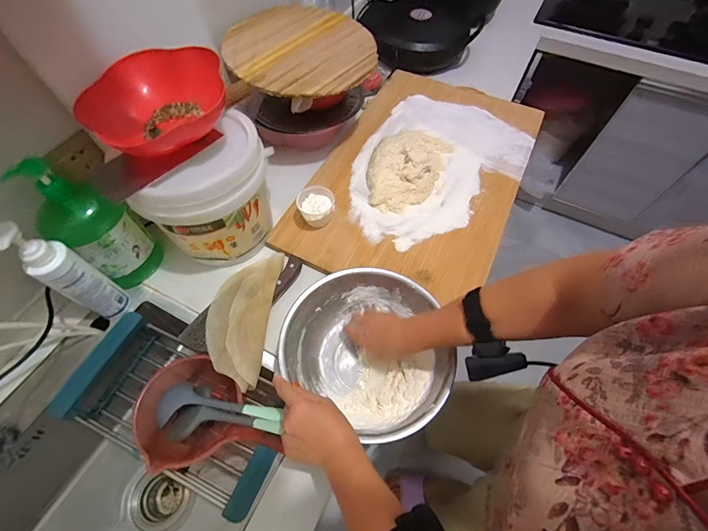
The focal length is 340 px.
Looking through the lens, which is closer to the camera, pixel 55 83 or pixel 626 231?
pixel 55 83

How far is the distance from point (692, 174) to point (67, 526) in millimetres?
2265

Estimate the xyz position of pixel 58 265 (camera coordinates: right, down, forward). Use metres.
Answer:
(-0.441, 0.000, 0.510)

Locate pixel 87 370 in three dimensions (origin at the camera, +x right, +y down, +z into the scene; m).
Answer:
(-0.478, 0.188, 0.613)

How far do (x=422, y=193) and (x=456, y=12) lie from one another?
86.2cm

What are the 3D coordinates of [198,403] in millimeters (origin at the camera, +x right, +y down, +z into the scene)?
(-257, 228, 565)

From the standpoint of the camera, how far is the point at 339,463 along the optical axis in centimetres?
39.8

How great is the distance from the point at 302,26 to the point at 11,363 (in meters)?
0.88

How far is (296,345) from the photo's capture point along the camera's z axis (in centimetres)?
55.8

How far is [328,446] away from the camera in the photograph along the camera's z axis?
411 mm

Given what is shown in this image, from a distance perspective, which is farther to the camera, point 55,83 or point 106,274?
point 106,274

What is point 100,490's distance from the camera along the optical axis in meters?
0.70

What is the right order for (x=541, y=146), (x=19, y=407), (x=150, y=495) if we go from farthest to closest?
1. (x=541, y=146)
2. (x=150, y=495)
3. (x=19, y=407)

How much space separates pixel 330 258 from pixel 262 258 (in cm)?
14.0

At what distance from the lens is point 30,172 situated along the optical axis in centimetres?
47.3

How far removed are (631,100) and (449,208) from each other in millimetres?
1062

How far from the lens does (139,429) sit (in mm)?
570

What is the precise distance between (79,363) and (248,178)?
0.45 meters

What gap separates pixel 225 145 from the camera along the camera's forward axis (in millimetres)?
558

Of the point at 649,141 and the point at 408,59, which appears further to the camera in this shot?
the point at 649,141

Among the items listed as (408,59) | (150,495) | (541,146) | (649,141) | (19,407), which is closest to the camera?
(19,407)

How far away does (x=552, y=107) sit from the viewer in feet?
5.32

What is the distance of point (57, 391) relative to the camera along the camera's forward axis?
57.5 centimetres
